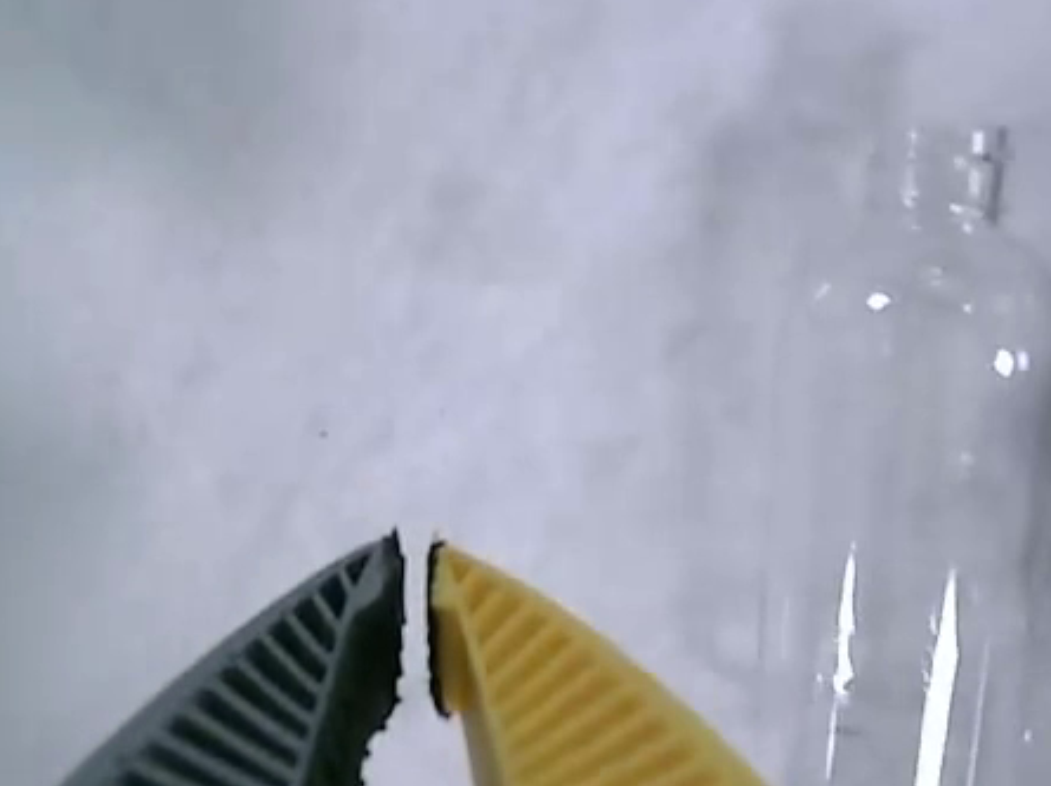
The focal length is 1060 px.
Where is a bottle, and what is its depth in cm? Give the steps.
Position in the image: (929, 338)
Edges: (773, 479), (1045, 504)
Apparent size = √((1045 - 773)² + (504 - 479)²) = 273 px
True size ≈ 4.8 cm
Depth = focal length · true size / apparent size = 1060 · 4.8 / 273 = 18.6 cm
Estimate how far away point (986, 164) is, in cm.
16.8
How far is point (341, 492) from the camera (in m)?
0.181
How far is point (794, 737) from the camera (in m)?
0.200
